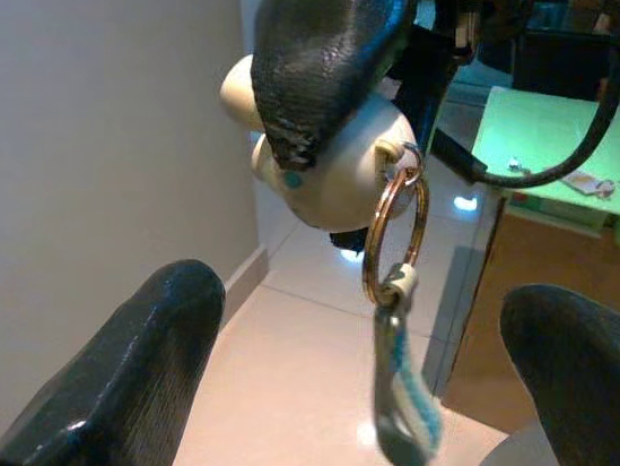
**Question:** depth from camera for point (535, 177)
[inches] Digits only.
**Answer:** 7.4

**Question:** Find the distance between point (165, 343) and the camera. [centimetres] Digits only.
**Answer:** 7.3

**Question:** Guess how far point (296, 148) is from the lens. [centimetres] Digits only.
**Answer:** 8.3

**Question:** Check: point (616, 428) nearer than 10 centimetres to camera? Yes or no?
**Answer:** yes

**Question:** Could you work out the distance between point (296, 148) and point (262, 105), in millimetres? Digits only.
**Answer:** 10

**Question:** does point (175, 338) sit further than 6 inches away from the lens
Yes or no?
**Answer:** no

